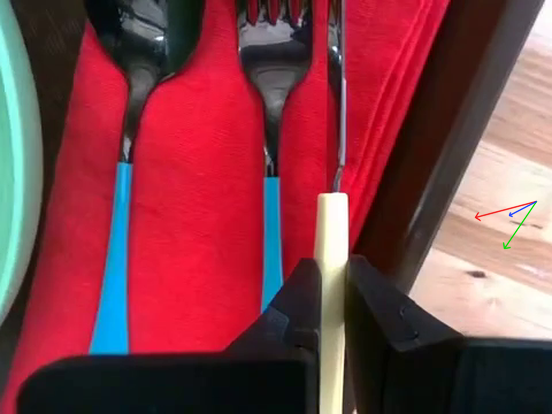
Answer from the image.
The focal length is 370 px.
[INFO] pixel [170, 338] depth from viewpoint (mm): 157
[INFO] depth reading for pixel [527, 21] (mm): 115
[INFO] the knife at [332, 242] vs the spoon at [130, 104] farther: spoon
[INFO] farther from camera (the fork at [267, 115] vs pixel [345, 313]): fork at [267, 115]
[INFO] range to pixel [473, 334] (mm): 140
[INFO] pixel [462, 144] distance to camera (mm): 122
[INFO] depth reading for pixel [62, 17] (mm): 136
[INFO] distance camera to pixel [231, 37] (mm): 130
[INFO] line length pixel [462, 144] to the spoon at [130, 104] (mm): 118
